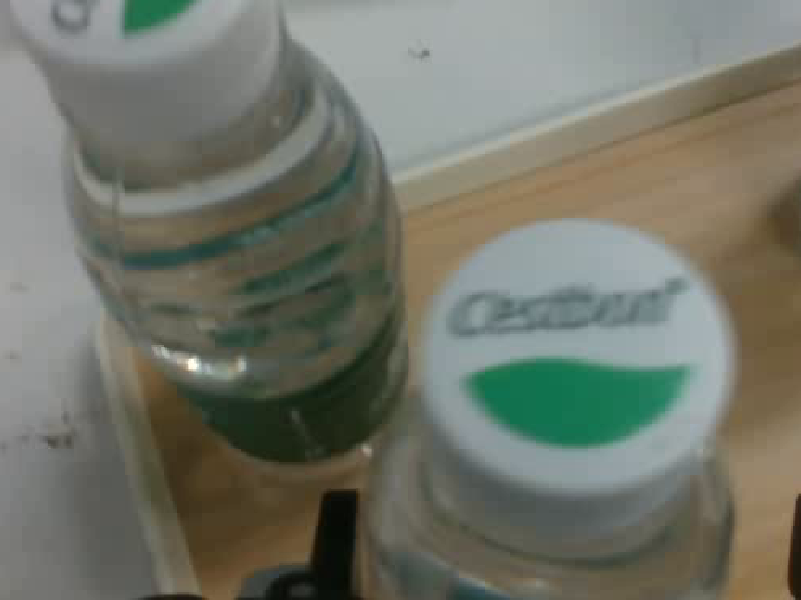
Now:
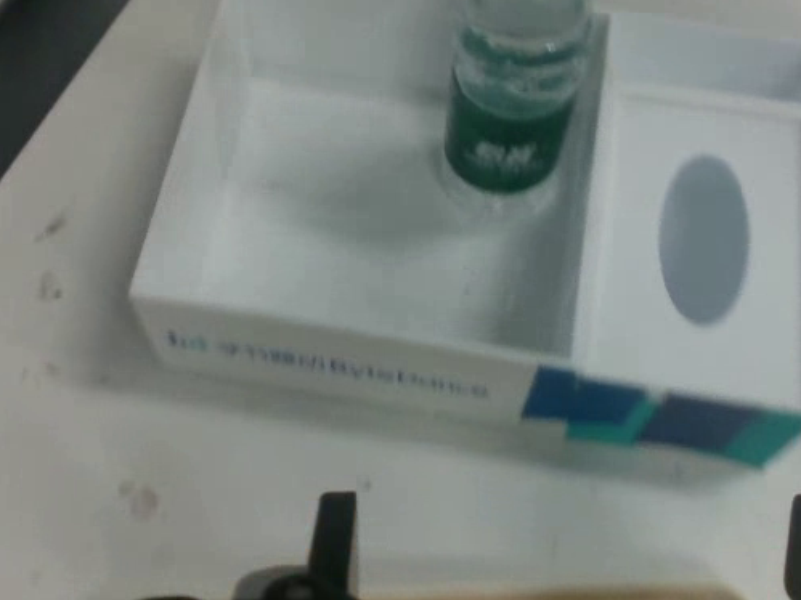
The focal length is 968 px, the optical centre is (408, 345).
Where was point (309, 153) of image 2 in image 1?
out of view
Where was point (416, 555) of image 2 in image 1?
[519, 110]
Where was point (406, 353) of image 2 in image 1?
out of view
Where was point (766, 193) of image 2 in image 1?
out of view
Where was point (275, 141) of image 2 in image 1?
out of view
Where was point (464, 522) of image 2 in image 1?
[566, 54]
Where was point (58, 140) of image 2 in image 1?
out of view
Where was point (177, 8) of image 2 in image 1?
out of view
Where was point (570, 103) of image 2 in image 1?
out of view
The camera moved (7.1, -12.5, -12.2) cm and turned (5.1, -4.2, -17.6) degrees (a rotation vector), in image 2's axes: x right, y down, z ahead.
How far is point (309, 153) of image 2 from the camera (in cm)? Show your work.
Match in image 1: out of view, so can't triangulate
Estimated depth ≈ 52.5 cm
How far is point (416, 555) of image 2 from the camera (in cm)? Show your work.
Match in image 1: (519, 110)
Lens distortion: small
Corrected for the turn = (519, 110) rotated by (-5.1, 4.2, 17.6) degrees = (641, 251)
Shift in y = 251 − 555 = -304 px
Pixels from centre = 251 − 345 = -94 px
Depth = (focal length × move down − pixels from centre × move ahead) ÷ shift = (968 × (-12.5) − (-94) × (-12.2)) ÷ (-304) = (-12100 − 1146.8) ÷ (-304) = -13246.8 ÷ (-304) = 43.6 cm
